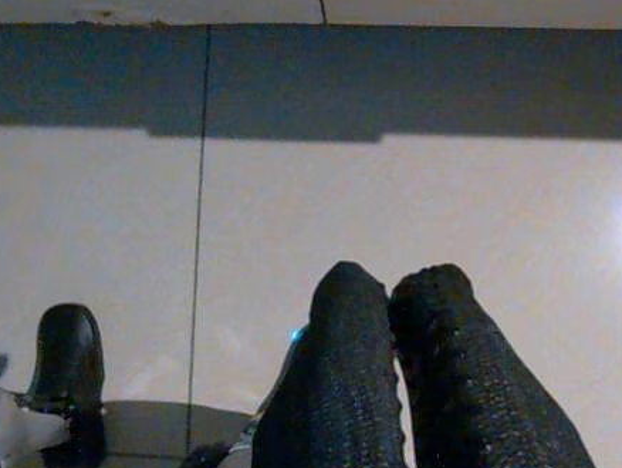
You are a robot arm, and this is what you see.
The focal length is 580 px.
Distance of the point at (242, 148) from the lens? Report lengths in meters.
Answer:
The point at (242, 148) sits about 0.664 m away.
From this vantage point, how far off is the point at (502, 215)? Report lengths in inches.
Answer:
Roughly 24.5 in from the viewpoint.
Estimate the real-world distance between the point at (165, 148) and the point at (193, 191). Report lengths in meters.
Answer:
Straight line: 0.062 m.
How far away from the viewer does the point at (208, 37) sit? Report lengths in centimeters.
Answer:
Roughly 68.5 cm.
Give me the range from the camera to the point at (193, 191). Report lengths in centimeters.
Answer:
Its depth is about 66.6 cm.
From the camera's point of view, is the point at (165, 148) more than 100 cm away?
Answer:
No
